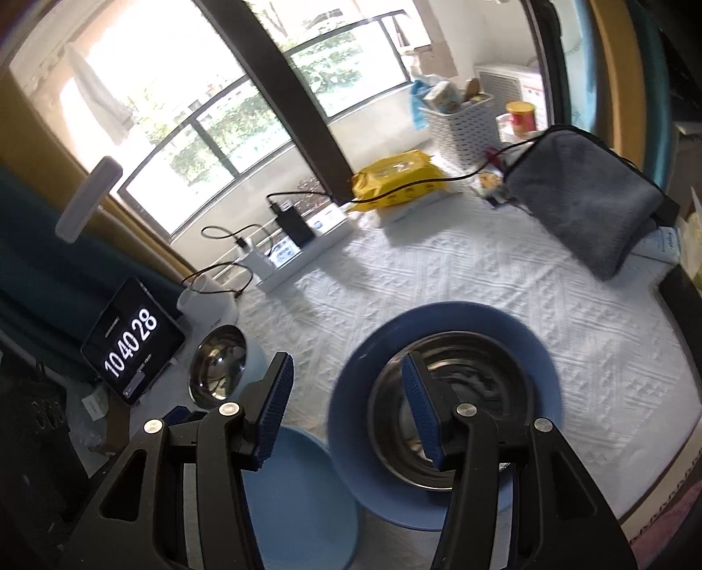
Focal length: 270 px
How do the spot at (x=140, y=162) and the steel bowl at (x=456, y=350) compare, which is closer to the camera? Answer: the steel bowl at (x=456, y=350)
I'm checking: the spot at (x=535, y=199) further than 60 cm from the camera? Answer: no
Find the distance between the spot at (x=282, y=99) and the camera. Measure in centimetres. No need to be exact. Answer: around 40 cm
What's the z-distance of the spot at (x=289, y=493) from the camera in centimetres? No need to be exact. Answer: around 23 cm
